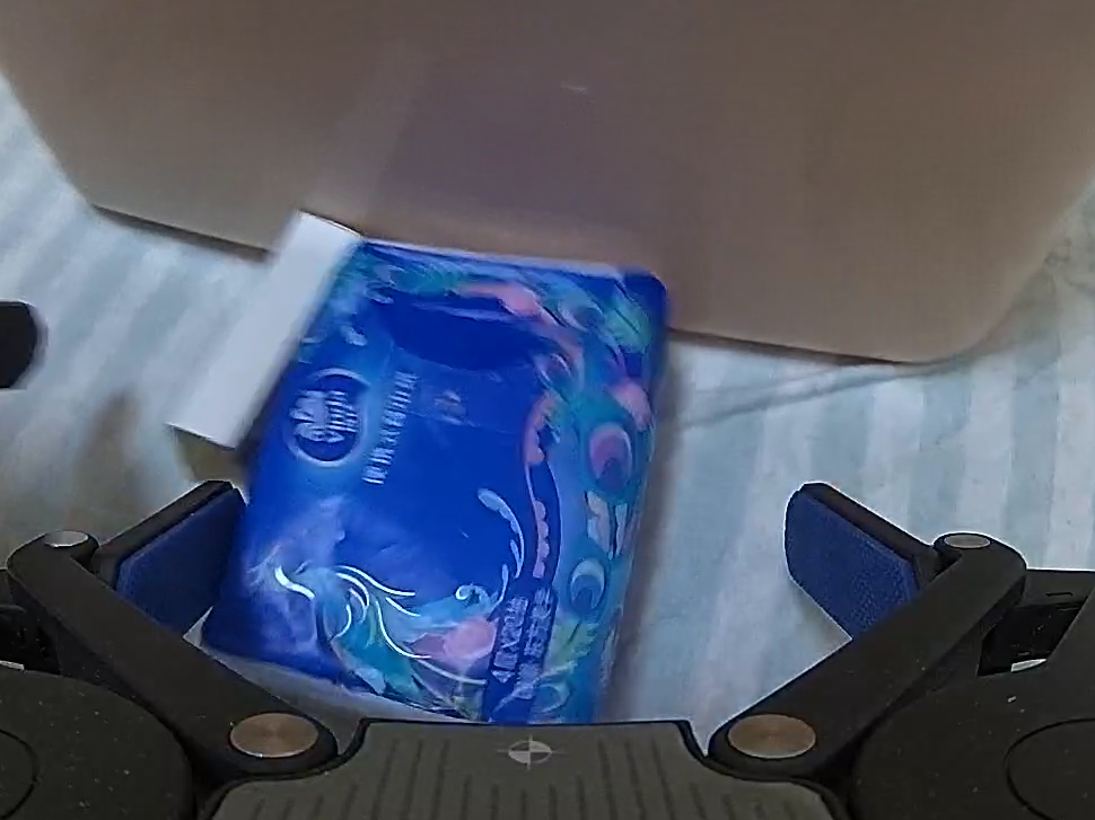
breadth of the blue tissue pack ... 0.070 m
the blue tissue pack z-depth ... 0.144 m
